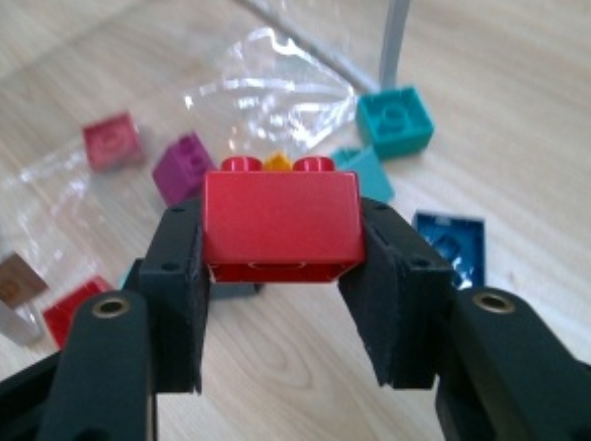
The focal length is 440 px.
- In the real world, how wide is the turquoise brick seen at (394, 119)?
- around 36 mm
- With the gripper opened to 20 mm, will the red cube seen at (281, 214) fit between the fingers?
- nope
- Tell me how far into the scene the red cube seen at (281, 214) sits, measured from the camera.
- around 91 mm
